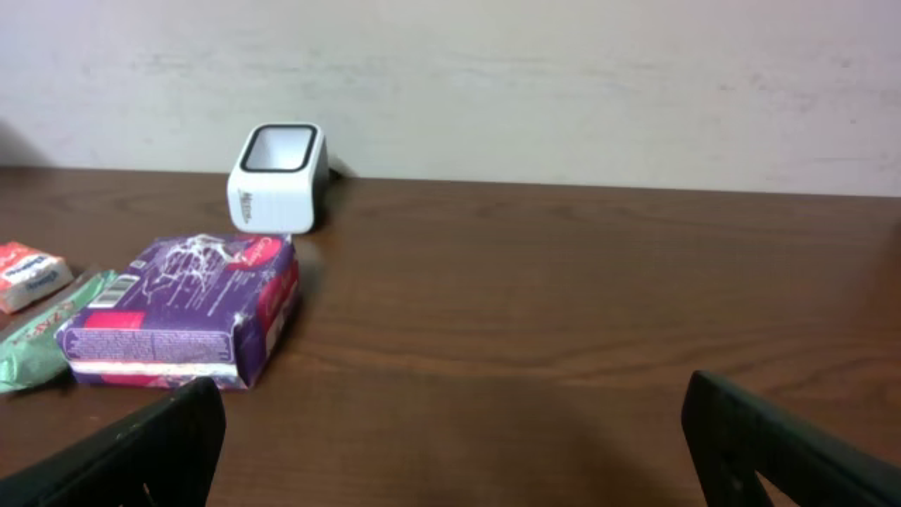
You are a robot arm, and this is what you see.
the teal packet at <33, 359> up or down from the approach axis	Down.
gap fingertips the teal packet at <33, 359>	12.6 inches.
